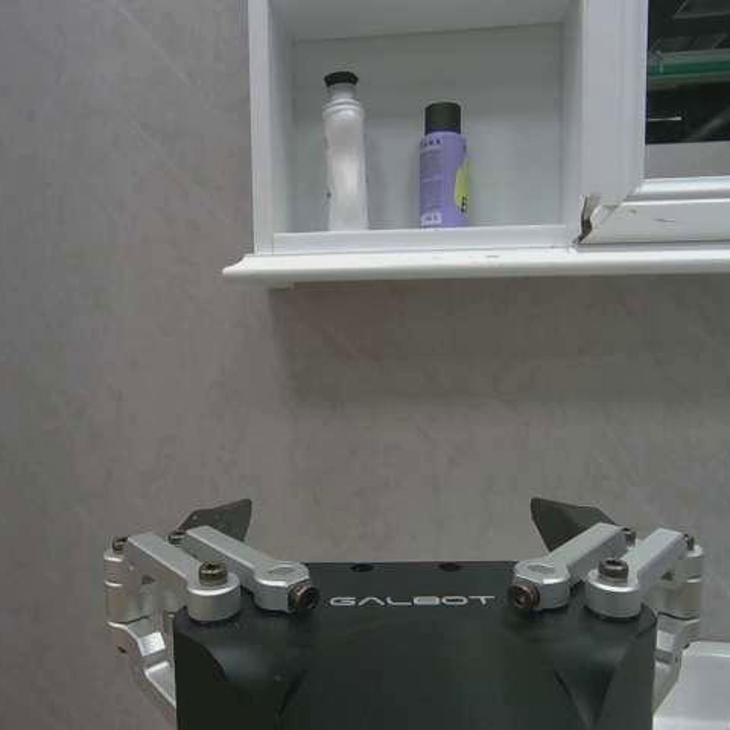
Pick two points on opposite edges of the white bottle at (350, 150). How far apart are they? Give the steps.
Physical span ≈ 3.6 cm
Endpoints: (325, 152), (365, 150)
Span in pixels = √((365 − 325)² + (152 − 150)²) = 40 px
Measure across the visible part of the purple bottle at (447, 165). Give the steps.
Physical span ≈ 4.4 cm
Endpoints: (418, 165), (466, 165)
Span in pixels = 466 − 418 = 48 px
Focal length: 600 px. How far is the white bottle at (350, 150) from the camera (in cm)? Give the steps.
Depth = focal length × physical span / span in pixels = 600 × 3.6 / 40 = 54.0 cm
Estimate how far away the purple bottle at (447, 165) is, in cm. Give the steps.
Depth = focal length × physical span / span in pixels = 600 × 4.4 / 48 = 55.0 cm
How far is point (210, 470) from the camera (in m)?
0.666
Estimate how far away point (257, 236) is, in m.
0.531
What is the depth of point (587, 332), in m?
0.596
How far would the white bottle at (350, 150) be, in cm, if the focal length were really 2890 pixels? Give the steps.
Depth = focal length × physical span / span in pixels = 2890 × 3.6 / 40 = 260.1 cm
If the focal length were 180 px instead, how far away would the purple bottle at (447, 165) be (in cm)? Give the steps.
Depth = focal length × physical span / span in pixels = 180 × 4.4 / 48 = 16.5 cm
